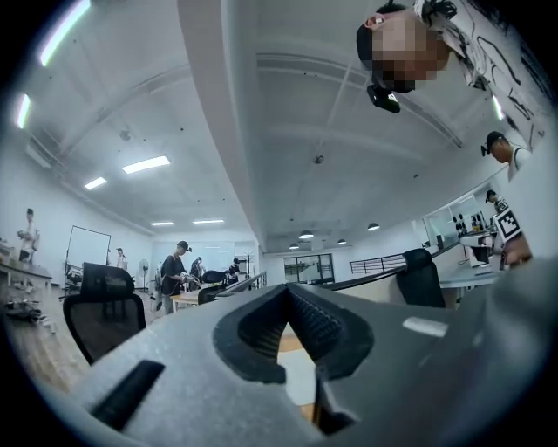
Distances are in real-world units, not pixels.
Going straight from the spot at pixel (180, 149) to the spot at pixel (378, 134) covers 4.54 m.
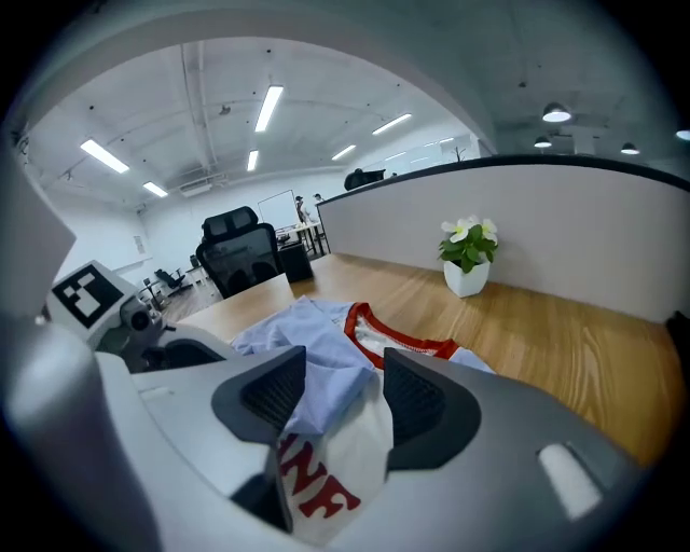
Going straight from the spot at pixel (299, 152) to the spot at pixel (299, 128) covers 1.28 m.
